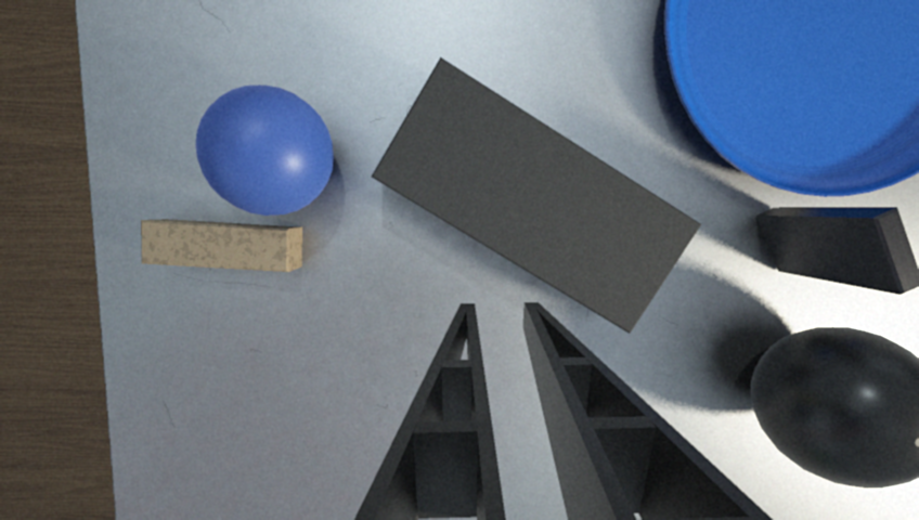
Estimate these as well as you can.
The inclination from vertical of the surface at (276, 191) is 42 degrees.
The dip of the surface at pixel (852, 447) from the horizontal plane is 37 degrees.
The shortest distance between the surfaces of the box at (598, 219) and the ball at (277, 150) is 0.015m.
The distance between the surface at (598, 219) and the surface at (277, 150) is 0.108m.
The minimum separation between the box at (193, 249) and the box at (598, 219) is 0.037m.
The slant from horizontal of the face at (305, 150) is 50 degrees.
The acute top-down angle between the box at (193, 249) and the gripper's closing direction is 4 degrees.
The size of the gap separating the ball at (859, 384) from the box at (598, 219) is 0.054m.
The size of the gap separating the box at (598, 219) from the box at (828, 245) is 0.038m.
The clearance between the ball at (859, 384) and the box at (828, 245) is 0.018m.
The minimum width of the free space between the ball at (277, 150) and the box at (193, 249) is 0.005m.
